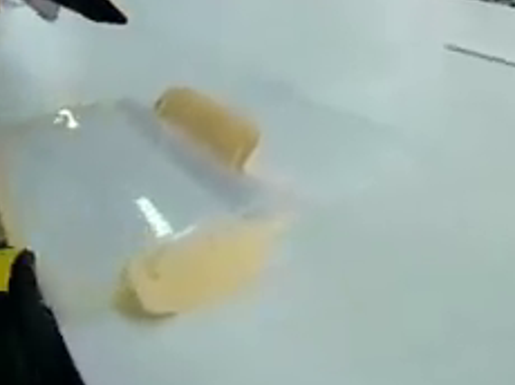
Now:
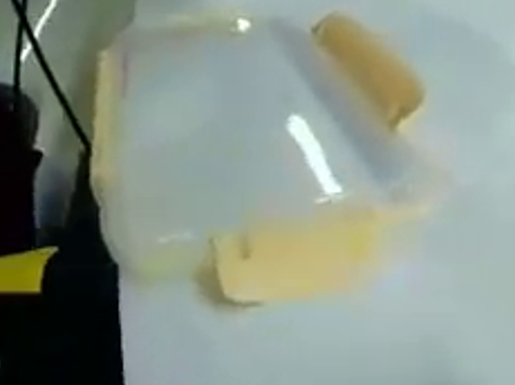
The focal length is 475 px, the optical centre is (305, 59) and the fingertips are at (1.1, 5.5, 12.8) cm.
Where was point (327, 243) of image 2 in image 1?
[218, 259]
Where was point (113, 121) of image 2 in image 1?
[7, 198]
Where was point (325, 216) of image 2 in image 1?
[212, 238]
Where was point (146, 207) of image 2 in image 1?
[56, 256]
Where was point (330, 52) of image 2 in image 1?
[172, 120]
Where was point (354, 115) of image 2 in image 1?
[205, 164]
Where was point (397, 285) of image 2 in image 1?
[279, 288]
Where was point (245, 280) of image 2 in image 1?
[158, 297]
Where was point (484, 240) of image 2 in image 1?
[346, 245]
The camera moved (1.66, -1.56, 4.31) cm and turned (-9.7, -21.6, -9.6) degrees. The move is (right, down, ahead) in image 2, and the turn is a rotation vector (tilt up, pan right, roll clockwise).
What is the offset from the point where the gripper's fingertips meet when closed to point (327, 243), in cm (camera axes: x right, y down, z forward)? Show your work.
Match in image 1: (218, 259)
Lens distortion: large, but it has little effect on this depth
Without the rotation = (218, 259) rotated by (9.7, 21.6, 9.6) degrees = (375, 167)
Disparity in y = 167 - 243 = -76 px
Pixels from centre = 167 - 59 = 108 px
Depth = (focal length * move down - pixels from centre * move ahead) / disparity = (475 * (-1.56) - 108 * 4.31) / (-76) = (-741 - 465.48) / (-76) = -1206.48 / (-76) = 15.9 cm
Right of the camera: about 0.8 cm
Down from the camera: about 6.5 cm
Offset = (right, down, depth) - fingertips = (0.8, 6.5, 15.9) - (1.1, 5.5, 12.8) = (-0.3, 1.0, 3.1) cm
Is that point where the fingertips would close? no
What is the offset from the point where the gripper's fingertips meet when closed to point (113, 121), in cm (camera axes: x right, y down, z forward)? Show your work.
Match in image 1: (7, 198)
Lens distortion: too large to triangulate
Depth: about 22.1 cm
Right of the camera: about -9.5 cm
Down from the camera: about 3.1 cm
Offset = (right, down, depth) - fingertips = (-9.5, 3.1, 22.1) - (1.1, 5.5, 12.8) = (-10.6, -2.4, 9.3) cm
Is that point where the fingertips would close? no
